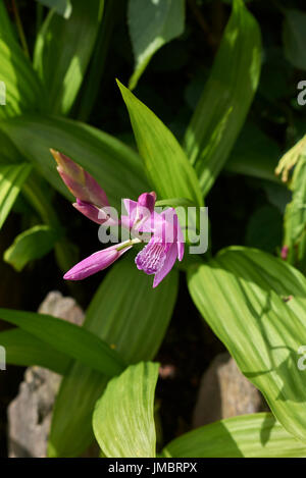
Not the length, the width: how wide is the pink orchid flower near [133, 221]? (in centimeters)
Roughly 6.6 centimeters.
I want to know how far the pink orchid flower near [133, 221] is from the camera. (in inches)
Roughly 18.8 inches.
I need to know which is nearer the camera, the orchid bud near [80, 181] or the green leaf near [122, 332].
The orchid bud.
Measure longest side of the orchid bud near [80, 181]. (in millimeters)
Roughly 44 millimeters.
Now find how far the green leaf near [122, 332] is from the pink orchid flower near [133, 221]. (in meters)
Roughly 0.222 meters.
